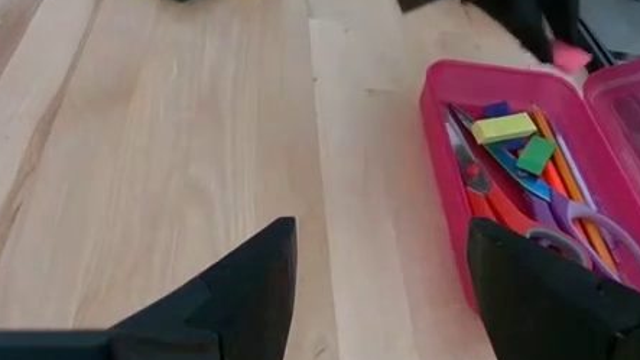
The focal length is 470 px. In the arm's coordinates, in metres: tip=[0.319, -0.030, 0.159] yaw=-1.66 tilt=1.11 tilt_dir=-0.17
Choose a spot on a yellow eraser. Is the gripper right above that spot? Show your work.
Yellow eraser: at (509, 127)
Spot straight below the gripper: below the picture
Gap right in the picture ≈ 0.156 m
Gap up in the picture ≈ 0.212 m
Picture right, in the arm's axes = (cos(yaw), sin(yaw)) = (cos(-1.66), sin(-1.66)) = (-0.089, -0.996)
Picture up, in the arm's axes = (-sin(yaw), cos(yaw)) = (0.996, -0.089)
Move = gap right * picture right + gap up * picture up = 0.156 * (-0.089, -0.996) + 0.212 * (0.996, -0.089) = (0.197, -0.174) m
New position = tip + move = (0.319, -0.030) + (0.197, -0.174) = (0.516, -0.204) m
Length of the move = sqrt(0.197^2 + (-0.174)^2) = 0.263 m
Lined up (within 0.02 m)? 0.263 >= 0.02, so no
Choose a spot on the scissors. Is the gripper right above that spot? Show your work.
Scissors: at (493, 207)
Spot straight below the gripper: below the picture
Gap right in the picture ≈ 0.129 m
Gap up in the picture ≈ 0.137 m
Picture right, in the arm's axes = (cos(yaw), sin(yaw)) = (cos(-1.66), sin(-1.66)) = (-0.089, -0.996)
Picture up, in the arm's axes = (-sin(yaw), cos(yaw)) = (0.996, -0.089)
Move = gap right * picture right + gap up * picture up = 0.129 * (-0.089, -0.996) + 0.137 * (0.996, -0.089) = (0.125, -0.141) m
New position = tip + move = (0.319, -0.030) + (0.125, -0.141) = (0.444, -0.171) m
Length of the move = sqrt(0.125^2 + (-0.141)^2) = 0.188 m
Lined up (within 0.02 m)? 0.188 >= 0.02, so no
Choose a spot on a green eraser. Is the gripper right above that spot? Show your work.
Green eraser: at (533, 158)
Spot straight below the gripper: below the picture
Gap right in the picture ≈ 0.170 m
Gap up in the picture ≈ 0.184 m
Picture right, in the arm's axes = (cos(yaw), sin(yaw)) = (cos(-1.66), sin(-1.66)) = (-0.089, -0.996)
Picture up, in the arm's axes = (-sin(yaw), cos(yaw)) = (0.996, -0.089)
Move = gap right * picture right + gap up * picture up = 0.170 * (-0.089, -0.996) + 0.184 * (0.996, -0.089) = (0.168, -0.186) m
New position = tip + move = (0.319, -0.030) + (0.168, -0.186) = (0.487, -0.216) m
Length of the move = sqrt(0.168^2 + (-0.186)^2) = 0.251 m
Lined up (within 0.02 m)? 0.251 >= 0.02, so no
